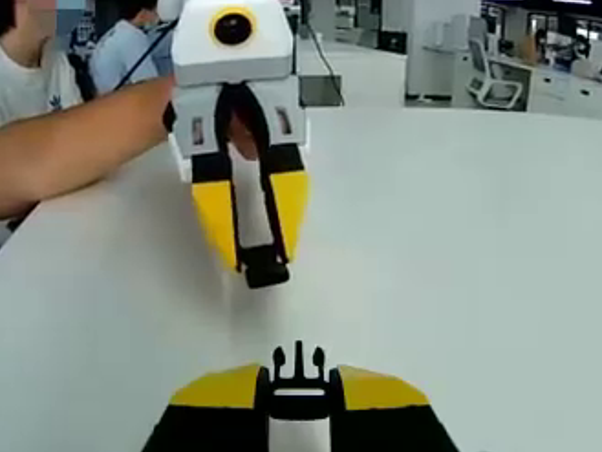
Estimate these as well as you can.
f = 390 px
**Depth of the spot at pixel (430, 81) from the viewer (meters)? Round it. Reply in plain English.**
4.4 m from the camera.

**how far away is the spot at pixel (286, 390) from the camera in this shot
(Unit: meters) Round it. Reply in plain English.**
0.1 m from the camera.

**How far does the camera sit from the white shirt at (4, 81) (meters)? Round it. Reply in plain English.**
Close to 0.5 m.

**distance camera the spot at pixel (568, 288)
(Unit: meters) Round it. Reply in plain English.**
It's about 0.2 m away.

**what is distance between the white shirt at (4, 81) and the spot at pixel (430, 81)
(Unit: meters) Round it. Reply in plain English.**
~4.7 m

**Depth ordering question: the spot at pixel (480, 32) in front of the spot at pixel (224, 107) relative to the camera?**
No.

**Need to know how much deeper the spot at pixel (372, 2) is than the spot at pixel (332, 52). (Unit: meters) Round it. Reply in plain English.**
3.0 m behind.

